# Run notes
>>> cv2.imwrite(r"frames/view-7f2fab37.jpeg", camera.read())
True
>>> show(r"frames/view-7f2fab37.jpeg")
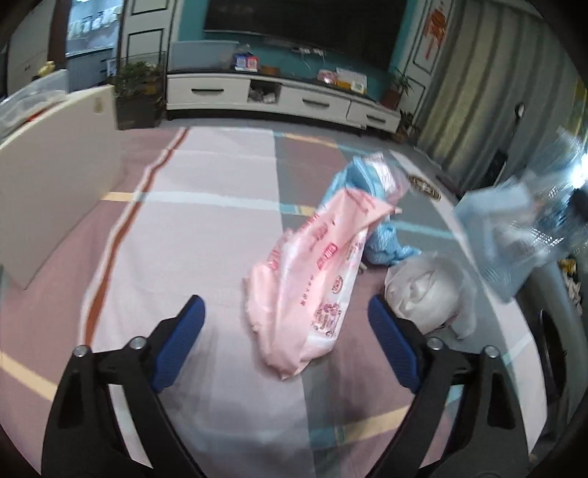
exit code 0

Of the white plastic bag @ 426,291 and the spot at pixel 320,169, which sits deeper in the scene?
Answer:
spot at pixel 320,169
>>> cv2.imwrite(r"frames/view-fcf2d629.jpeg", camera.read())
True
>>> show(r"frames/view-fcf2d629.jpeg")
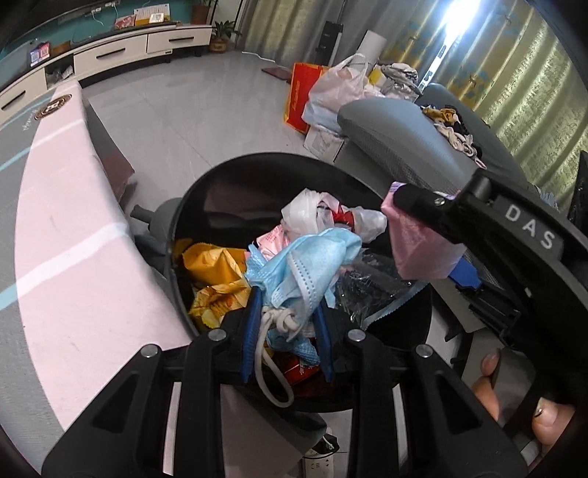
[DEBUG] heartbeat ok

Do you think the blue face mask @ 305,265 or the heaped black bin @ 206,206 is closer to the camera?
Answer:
blue face mask
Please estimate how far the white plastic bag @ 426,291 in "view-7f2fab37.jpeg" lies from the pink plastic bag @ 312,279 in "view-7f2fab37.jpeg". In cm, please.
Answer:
8.2
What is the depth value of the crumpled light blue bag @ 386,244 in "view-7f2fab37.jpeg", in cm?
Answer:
19.0
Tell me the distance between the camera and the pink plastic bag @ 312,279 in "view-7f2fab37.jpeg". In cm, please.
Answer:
13.6
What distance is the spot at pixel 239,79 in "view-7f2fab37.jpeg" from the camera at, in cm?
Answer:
131.3
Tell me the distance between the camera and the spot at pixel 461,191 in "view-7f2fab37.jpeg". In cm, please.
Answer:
166.4
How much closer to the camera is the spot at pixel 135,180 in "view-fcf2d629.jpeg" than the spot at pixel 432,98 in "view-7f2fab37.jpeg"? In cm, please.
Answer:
123.4
